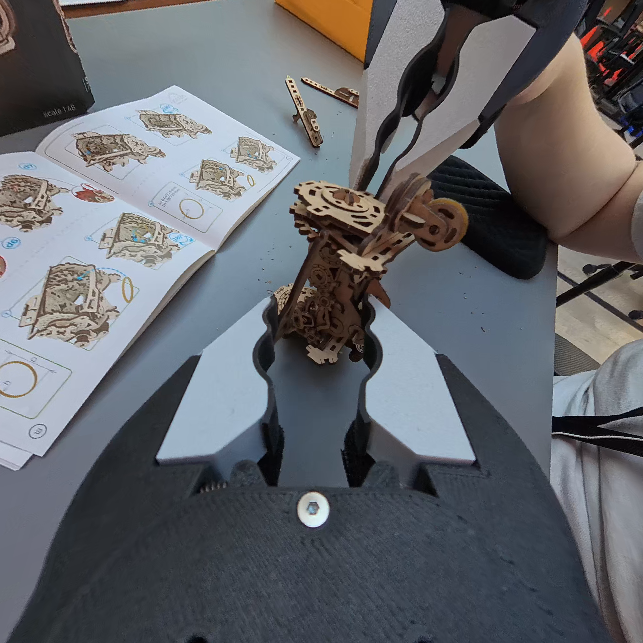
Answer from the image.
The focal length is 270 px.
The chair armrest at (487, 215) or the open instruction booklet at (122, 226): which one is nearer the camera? open instruction booklet
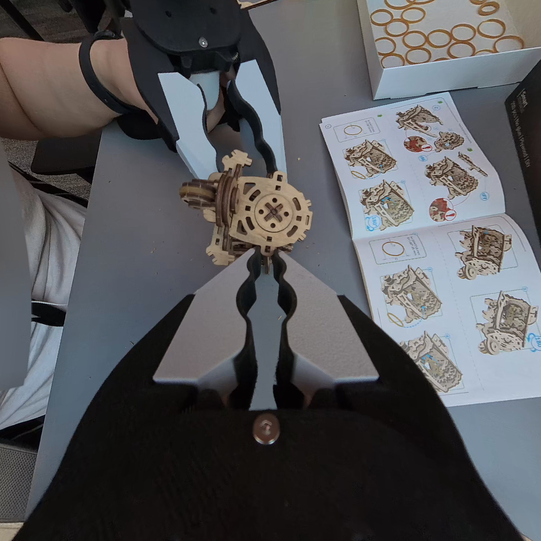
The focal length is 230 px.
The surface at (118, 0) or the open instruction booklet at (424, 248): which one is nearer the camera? open instruction booklet at (424, 248)
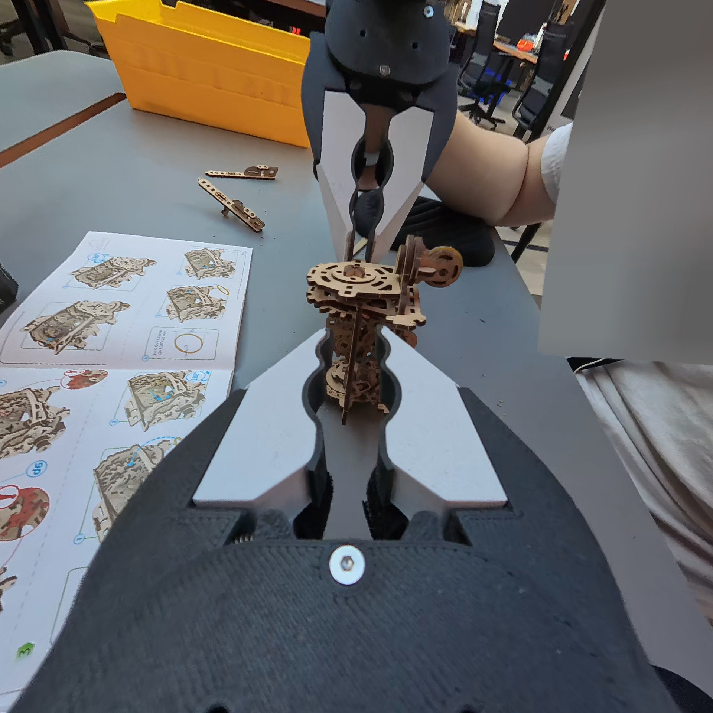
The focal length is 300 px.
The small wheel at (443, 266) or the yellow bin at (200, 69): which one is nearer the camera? small wheel
